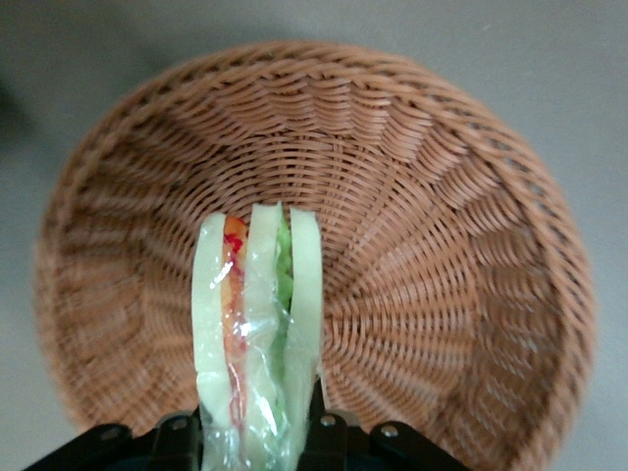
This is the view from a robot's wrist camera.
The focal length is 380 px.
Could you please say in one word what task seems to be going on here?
Grasping

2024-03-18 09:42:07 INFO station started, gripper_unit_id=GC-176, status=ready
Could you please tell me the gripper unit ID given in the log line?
It is GC-176.

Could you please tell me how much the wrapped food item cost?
Sorry, the photo can't show that.

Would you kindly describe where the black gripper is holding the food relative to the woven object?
The gripper is holding the wrapped sandwich over the wicker basket.

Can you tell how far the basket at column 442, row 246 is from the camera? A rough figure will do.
21 centimeters

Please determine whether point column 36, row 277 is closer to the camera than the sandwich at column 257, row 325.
no

